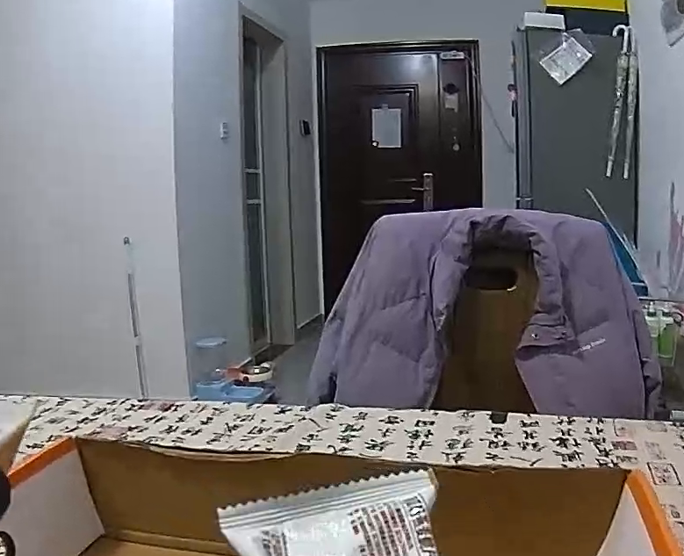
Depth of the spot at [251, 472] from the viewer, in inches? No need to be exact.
14 inches
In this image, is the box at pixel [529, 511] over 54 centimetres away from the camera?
no
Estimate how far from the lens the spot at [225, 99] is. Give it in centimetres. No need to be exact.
328 centimetres
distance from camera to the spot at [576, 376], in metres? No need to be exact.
1.05 metres
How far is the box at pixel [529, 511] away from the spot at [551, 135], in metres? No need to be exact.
2.81 metres
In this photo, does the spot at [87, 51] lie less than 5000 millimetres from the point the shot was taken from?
yes
